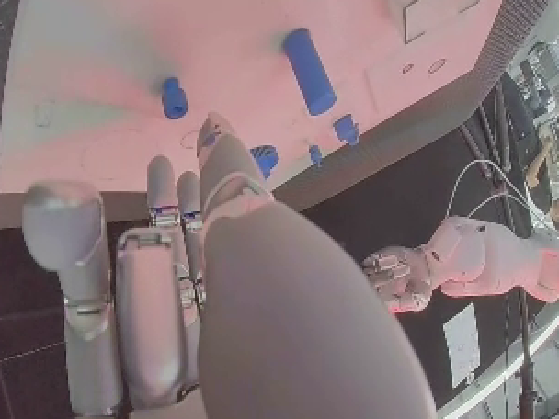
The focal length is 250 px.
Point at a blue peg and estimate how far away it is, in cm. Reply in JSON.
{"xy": [309, 72], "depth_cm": 11.6}
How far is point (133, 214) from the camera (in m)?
0.287
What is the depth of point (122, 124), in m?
0.144
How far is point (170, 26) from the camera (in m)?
0.098
